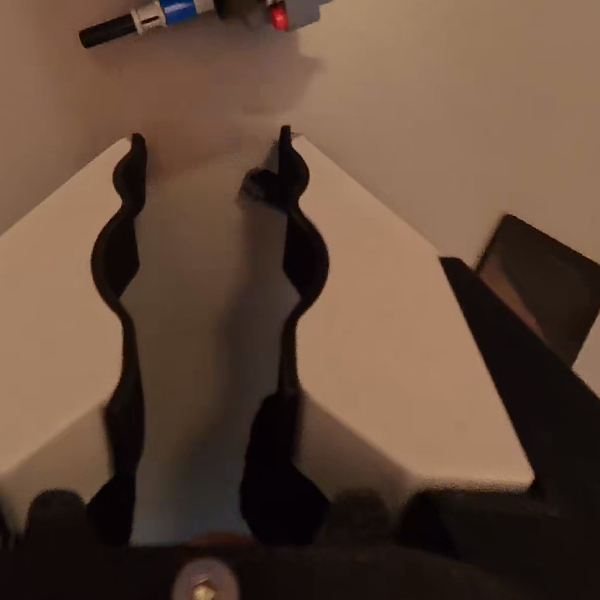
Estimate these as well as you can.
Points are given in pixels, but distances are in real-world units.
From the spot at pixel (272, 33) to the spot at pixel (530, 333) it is 106 millimeters.
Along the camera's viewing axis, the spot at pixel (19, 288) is 82 millimeters out.
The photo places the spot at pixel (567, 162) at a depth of 166 millimeters.
